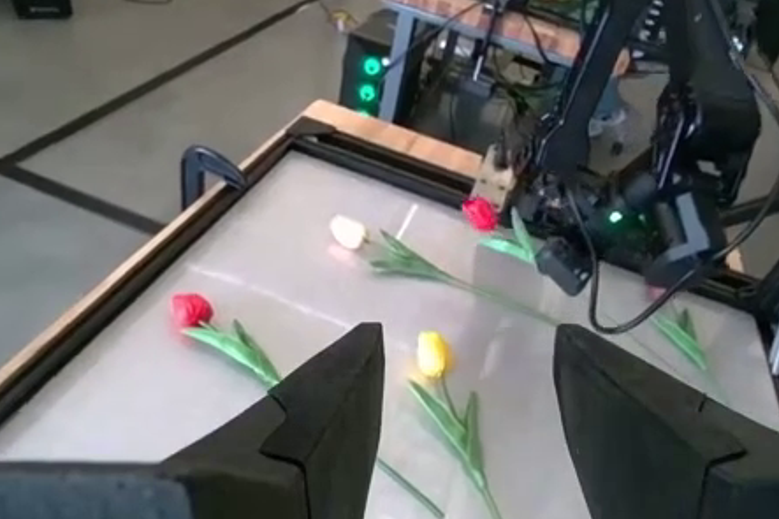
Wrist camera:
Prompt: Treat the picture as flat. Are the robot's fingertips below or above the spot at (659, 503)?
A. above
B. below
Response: A.

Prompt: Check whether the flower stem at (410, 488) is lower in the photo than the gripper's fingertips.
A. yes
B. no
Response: A.

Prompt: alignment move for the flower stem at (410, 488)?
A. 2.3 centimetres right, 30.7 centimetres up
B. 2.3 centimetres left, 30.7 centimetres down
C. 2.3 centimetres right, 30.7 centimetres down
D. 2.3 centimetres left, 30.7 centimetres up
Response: B.

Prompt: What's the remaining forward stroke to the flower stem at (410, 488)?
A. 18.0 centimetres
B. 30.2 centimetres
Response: B.

